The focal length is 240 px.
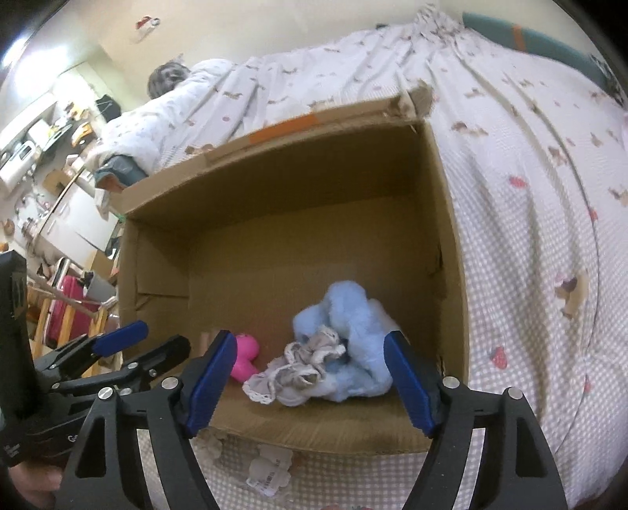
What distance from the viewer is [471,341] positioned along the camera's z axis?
0.170 metres

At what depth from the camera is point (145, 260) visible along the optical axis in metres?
0.221

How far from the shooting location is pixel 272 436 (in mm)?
127

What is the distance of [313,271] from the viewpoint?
0.228 m

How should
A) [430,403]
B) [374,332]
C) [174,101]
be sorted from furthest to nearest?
[174,101] → [374,332] → [430,403]

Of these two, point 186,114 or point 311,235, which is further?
point 186,114

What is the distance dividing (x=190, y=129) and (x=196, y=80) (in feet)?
1.510

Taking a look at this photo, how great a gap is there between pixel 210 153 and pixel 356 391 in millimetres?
376

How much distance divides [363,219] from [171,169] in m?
0.258

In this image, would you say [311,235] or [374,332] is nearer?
[374,332]

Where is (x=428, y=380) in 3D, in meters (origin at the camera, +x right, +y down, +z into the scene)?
(0.043, 0.040, 0.075)

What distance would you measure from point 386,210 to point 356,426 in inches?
7.09

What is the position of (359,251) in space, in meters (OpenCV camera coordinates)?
(0.043, -0.018, 0.215)

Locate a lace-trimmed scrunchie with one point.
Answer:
(302,361)

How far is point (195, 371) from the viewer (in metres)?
0.079

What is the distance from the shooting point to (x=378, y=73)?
50.0 centimetres

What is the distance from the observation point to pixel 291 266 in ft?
0.774

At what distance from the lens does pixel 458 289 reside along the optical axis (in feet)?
0.332
